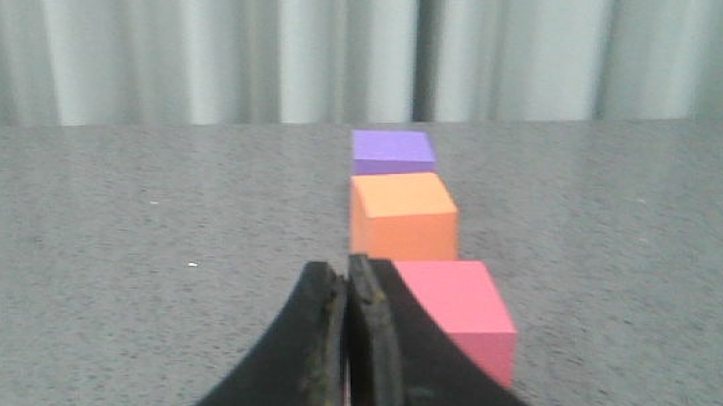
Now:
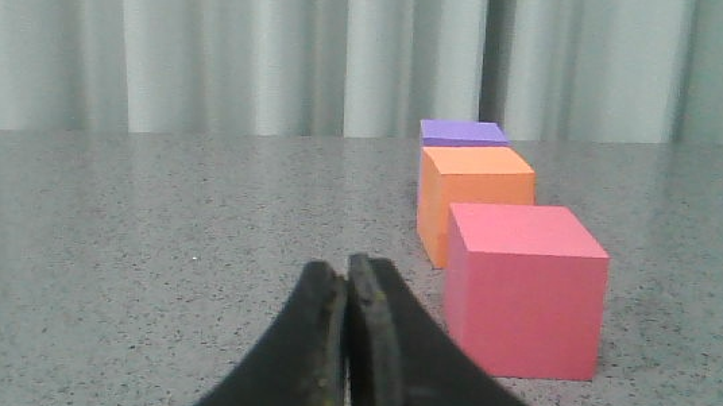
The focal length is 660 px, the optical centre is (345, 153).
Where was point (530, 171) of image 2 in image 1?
[453, 209]
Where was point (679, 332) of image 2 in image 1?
[581, 365]
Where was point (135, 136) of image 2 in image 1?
[68, 130]
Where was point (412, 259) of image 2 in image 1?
hidden
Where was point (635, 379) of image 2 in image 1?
out of view
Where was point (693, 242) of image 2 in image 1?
[602, 251]
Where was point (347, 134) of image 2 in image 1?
[284, 120]
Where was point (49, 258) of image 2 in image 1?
out of view
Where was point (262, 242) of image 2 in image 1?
[202, 275]
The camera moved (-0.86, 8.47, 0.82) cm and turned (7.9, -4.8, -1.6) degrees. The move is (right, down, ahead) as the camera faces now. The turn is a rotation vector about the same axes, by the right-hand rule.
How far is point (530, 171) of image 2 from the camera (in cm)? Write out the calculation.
In image 1: (453, 209)
Lens distortion: small
With the camera's turn undone = (453, 209) rotated by (-7.9, 4.8, 1.6) degrees = (511, 308)
Parallax in y = 308 - 171 = 137 px
Pixels from centre = 308 - 153 = 155 px
Depth = (focal length * move down - pixels from centre * move ahead) / parallax = (660 * 8.47 - 155 * 0.82) / 137 = (5590.2 - 127.1) / 137 = 5463.1 / 137 = 39.9 cm
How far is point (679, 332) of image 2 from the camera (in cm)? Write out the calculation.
In image 1: (581, 365)
Lens distortion: small
With the camera's turn undone = (581, 365) rotated by (-7.9, 4.8, 1.6) degrees = (654, 489)
Parallax in y = 489 - 332 = 157 px
Pixels from centre = 489 - 153 = 336 px
Depth = (focal length * move down - pixels from centre * move ahead) / parallax = (660 * 8.47 - 336 * 0.82) / 157 = (5590.2 - 275.52) / 157 = 5314.68 / 157 = 33.9 cm
